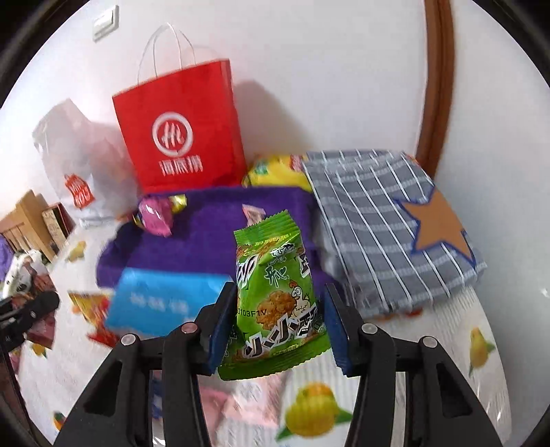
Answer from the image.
Give the pixel coordinates of the green chicken snack packet. (275, 299)
For this image, is the spot at (251, 316) less than 4cm away from the camera? nope
dist the spot at (198, 143) to the spot at (358, 338) (centimeters)? Leave out the unit. 37.1
What is the depth value of the folded grey checked cloth seen at (388, 224) (centimeters)? Leave out the unit. 31.2
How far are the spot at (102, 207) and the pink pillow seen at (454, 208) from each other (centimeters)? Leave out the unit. can't see any pink pillow
